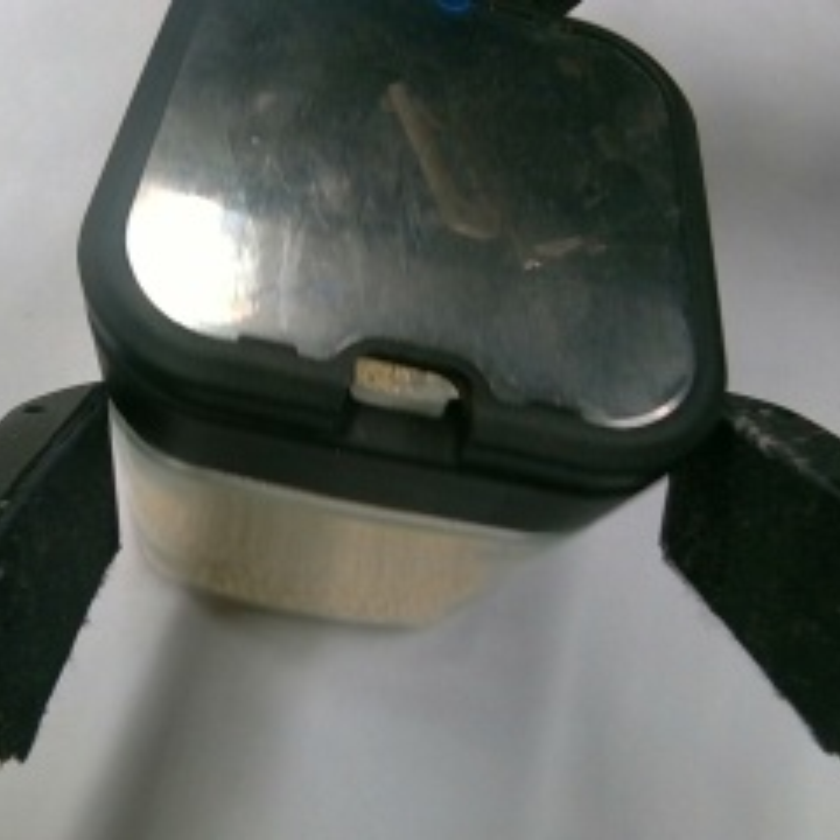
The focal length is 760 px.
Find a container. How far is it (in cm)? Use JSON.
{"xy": [393, 246], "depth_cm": 9.0}
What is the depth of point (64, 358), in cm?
16.9
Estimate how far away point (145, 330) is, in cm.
7.1
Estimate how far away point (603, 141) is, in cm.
8.8
